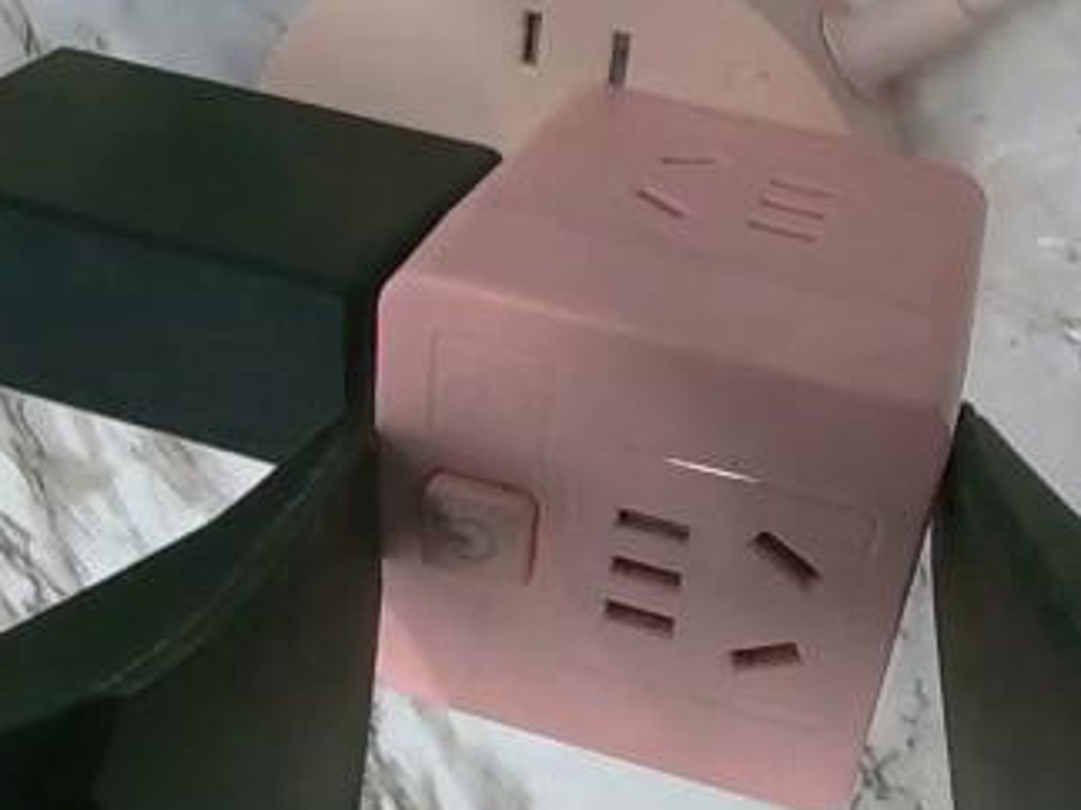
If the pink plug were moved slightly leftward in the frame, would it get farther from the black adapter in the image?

no

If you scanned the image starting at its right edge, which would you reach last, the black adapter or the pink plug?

the black adapter

